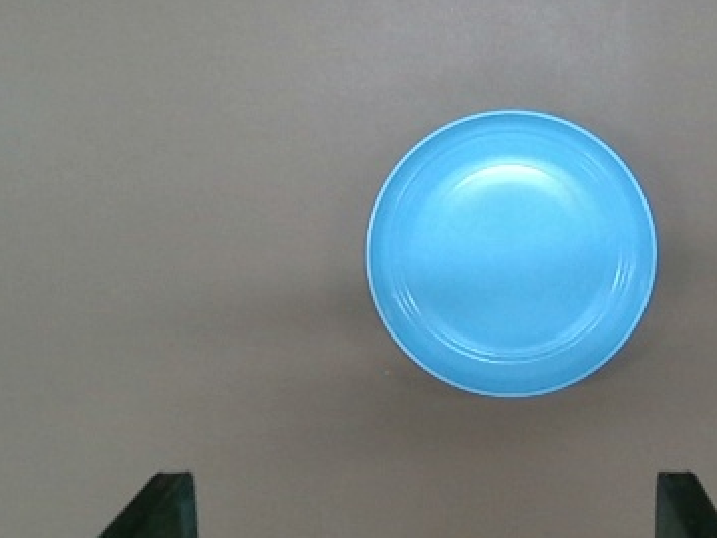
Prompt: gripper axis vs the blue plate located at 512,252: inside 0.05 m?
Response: Yep.

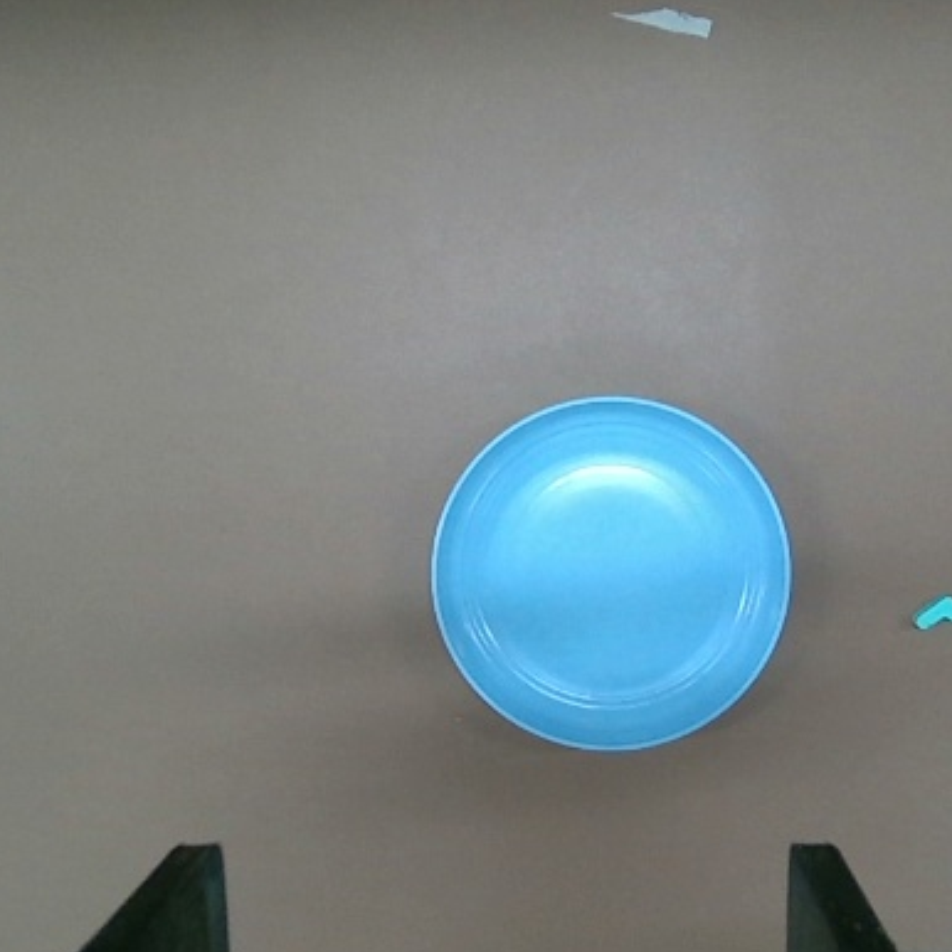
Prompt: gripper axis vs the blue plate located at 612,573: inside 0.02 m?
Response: Nope.

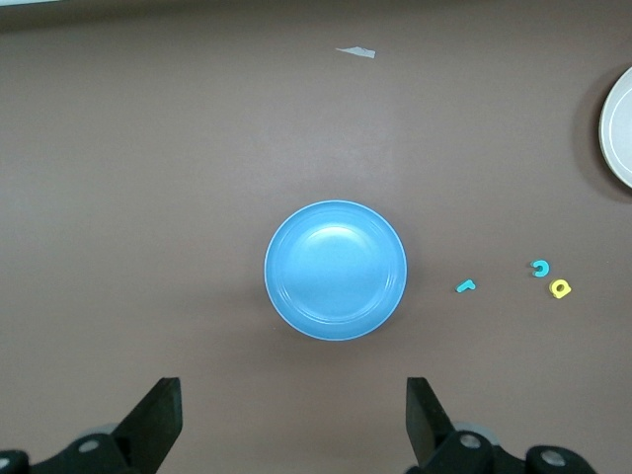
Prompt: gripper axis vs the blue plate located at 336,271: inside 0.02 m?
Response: Nope.

